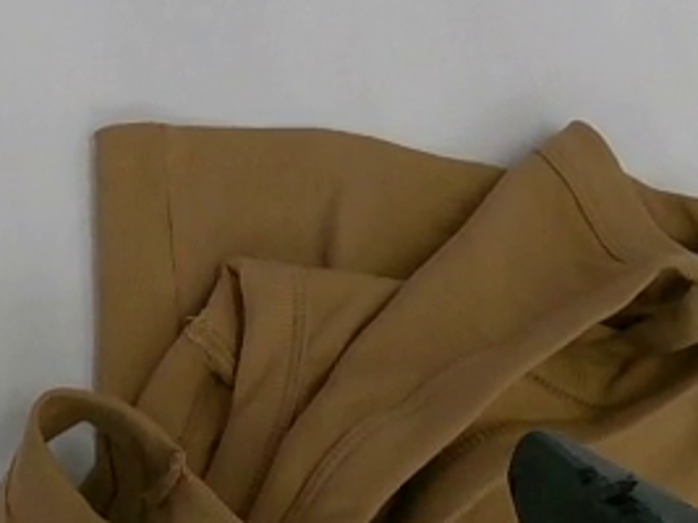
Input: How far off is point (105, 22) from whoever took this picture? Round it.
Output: 39 centimeters.
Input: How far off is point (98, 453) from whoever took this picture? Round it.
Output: 34 centimeters.
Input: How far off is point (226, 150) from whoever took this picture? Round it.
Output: 38 centimeters.
